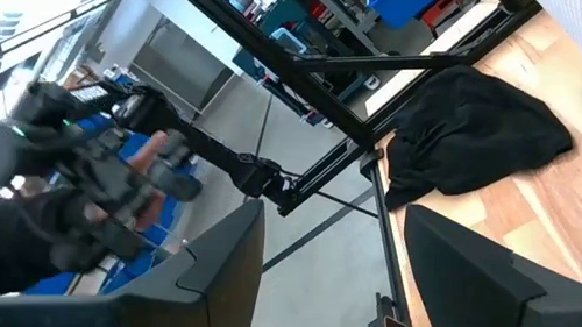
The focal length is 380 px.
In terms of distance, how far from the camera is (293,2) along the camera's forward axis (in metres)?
2.334

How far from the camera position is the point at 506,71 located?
1.865 ft

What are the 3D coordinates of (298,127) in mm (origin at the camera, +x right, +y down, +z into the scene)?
(71, -323, 3356)

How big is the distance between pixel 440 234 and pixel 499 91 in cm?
51.5

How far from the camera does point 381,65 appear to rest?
671mm

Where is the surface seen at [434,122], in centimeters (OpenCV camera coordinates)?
(22.6, -6.4, 58.1)

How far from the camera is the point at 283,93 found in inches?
109.05

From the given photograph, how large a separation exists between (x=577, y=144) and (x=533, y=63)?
18.3cm

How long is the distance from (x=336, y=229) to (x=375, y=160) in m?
1.330

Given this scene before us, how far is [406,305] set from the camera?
0.470 m

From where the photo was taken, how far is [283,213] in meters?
0.887

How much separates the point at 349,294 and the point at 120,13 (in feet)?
15.669

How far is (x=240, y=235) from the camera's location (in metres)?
0.081

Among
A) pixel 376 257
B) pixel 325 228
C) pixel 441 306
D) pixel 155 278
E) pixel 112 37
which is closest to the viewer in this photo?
pixel 155 278

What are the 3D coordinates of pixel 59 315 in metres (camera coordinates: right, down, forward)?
(-0.021, 0.014, 0.035)

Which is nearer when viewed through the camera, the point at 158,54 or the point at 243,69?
the point at 243,69

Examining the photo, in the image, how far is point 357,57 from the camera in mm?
675

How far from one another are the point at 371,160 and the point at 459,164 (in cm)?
23.6

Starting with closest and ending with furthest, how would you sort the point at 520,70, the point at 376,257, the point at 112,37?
the point at 520,70, the point at 376,257, the point at 112,37

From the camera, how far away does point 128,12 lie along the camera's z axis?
16.019ft

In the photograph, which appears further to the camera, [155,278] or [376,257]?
[376,257]

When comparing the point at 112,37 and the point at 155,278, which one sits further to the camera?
the point at 112,37

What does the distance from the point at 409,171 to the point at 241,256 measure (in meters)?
0.533
